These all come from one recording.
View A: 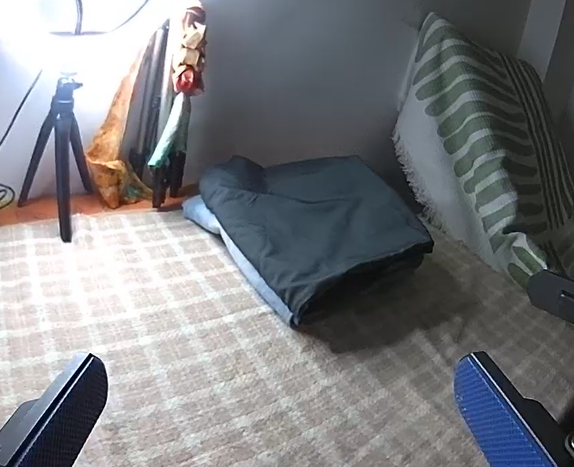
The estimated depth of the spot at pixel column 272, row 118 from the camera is 764 mm.
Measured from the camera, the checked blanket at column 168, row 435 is 302 mm away.
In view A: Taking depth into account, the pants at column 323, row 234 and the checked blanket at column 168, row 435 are 302 mm apart.
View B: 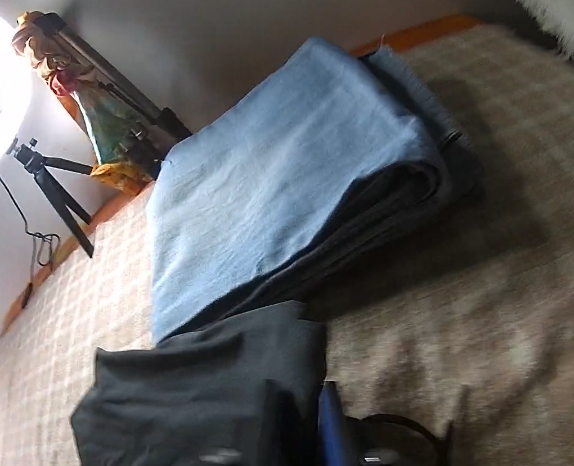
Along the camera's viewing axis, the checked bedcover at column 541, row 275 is 167 mm out.
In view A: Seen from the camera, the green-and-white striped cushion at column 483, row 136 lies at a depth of 771 mm.
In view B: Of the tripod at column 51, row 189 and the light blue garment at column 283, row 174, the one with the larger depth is the tripod.
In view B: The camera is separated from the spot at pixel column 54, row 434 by 284 mm.
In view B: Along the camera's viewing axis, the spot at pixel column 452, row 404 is 155 mm out.
